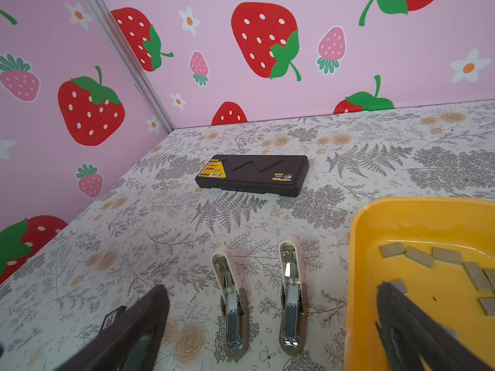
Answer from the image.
Which half of the photo could you skip when looking for the staples seen at <488, 279>, left or right?
A. left
B. right
A
From the camera's view, which side of the gripper is the staples seen at <488, 279> not on, left or right?
A. right
B. left
B
